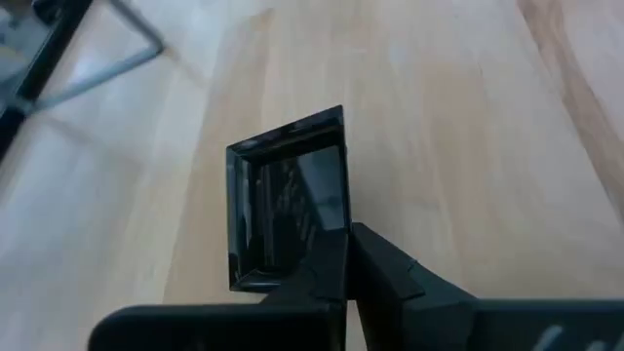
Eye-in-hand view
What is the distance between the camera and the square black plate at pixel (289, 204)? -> Approximately 12.4 cm.
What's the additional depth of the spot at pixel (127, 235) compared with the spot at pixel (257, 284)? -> Approximately 7.4 cm.
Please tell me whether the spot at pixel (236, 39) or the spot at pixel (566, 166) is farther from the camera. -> The spot at pixel (236, 39).
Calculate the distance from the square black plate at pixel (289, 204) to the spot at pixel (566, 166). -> Approximately 10.0 cm.
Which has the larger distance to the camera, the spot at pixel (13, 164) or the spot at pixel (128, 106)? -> The spot at pixel (13, 164).
